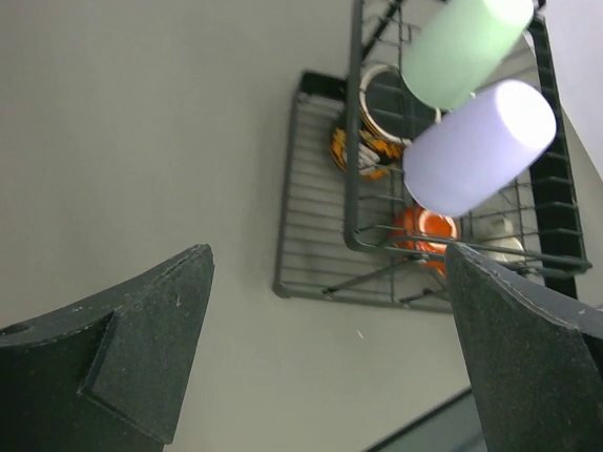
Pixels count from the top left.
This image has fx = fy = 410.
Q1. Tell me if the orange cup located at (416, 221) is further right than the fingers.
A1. Yes

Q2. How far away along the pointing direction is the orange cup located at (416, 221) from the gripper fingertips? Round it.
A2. Approx. 8 inches

